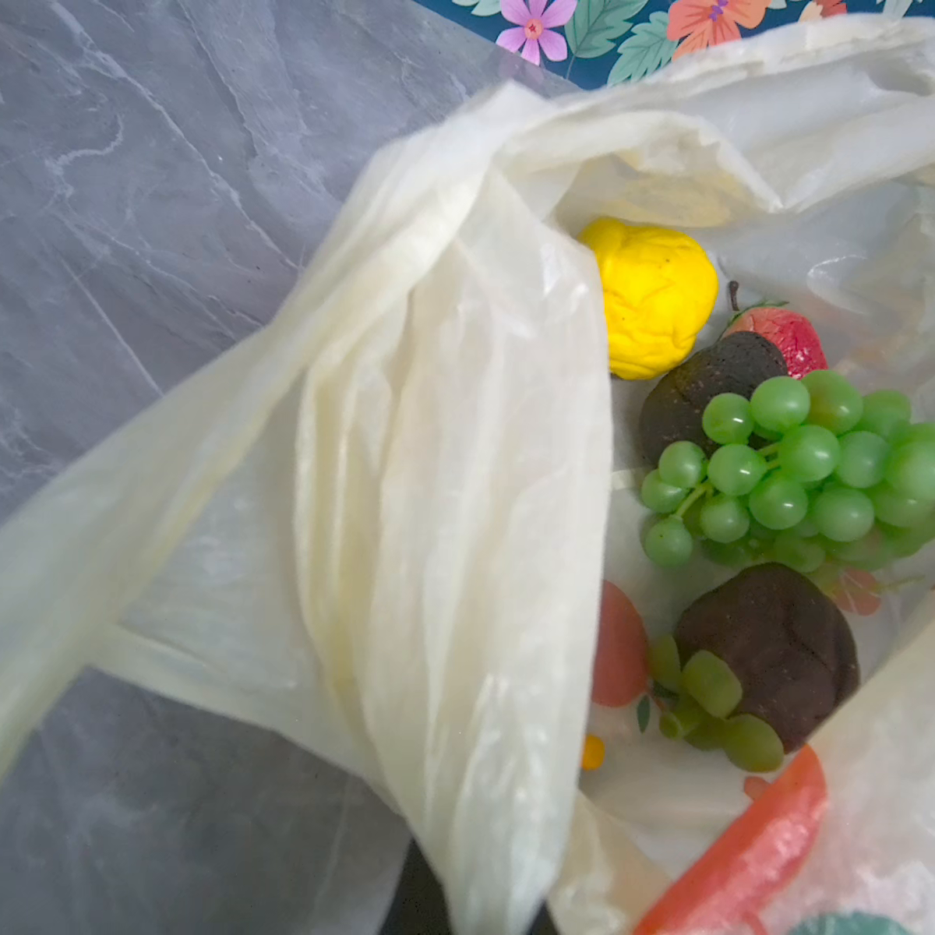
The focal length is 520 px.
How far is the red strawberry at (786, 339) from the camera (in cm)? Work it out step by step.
True size: about 3.9 cm
Edges: (744, 313), (826, 364)
Size in pixels = sqrt((826 - 744)^2 + (364 - 313)^2) = 97 px
Distance = focal length * true size / size in pixels = 520 * 3.9 / 97 = 20.9 cm
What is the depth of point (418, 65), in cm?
33.4
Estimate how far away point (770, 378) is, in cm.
19.4
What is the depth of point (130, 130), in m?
0.221
